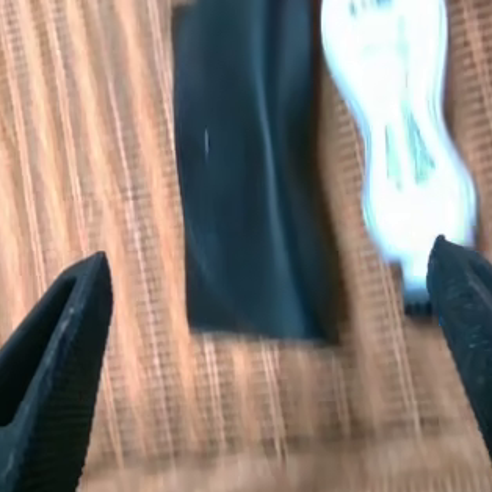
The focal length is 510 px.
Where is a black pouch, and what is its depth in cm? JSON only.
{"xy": [260, 281], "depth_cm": 23.3}
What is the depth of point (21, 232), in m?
0.272
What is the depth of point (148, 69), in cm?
26.0
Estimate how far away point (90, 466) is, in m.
0.255
